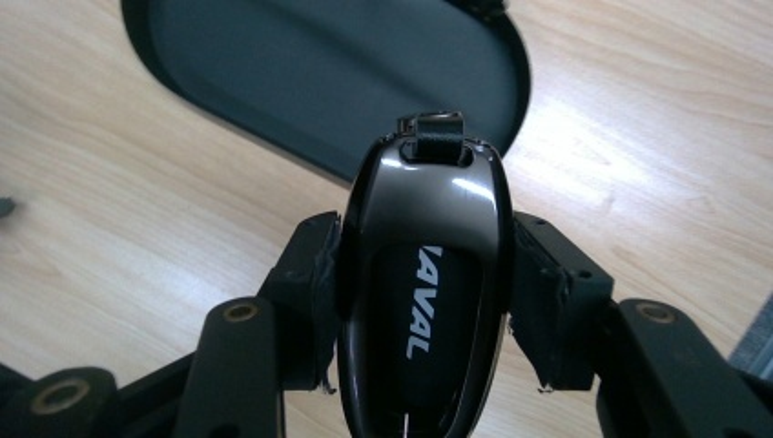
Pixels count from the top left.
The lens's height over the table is 303 mm.
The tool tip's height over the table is 192 mm.
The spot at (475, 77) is 0 mm above the table.
